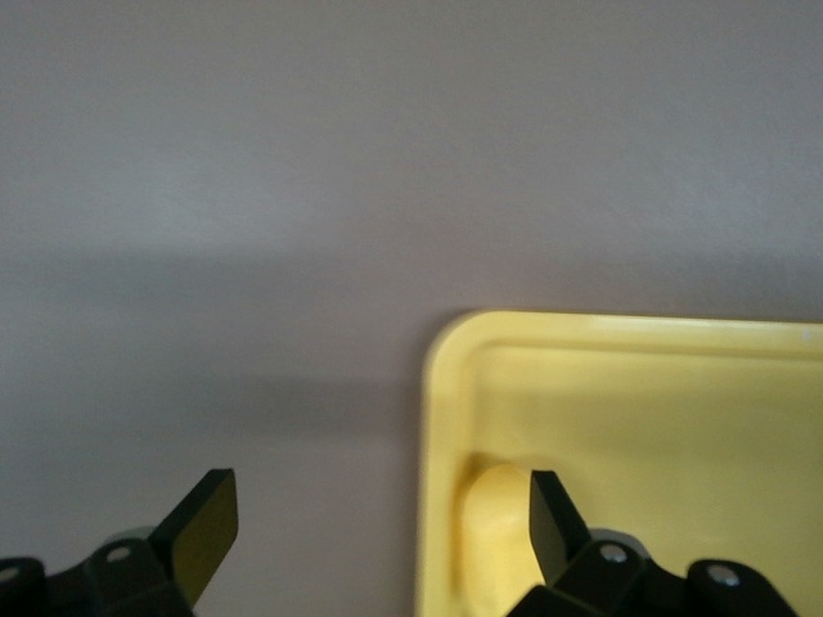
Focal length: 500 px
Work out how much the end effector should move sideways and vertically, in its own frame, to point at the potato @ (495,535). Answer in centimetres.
Right 5.1 centimetres, down 5.7 centimetres.

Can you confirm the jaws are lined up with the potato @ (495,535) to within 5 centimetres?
No.

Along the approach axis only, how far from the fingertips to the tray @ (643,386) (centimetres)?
12.1 centimetres.

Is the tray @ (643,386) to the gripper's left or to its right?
Right.

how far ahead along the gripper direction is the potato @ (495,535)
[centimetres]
8.1 centimetres.

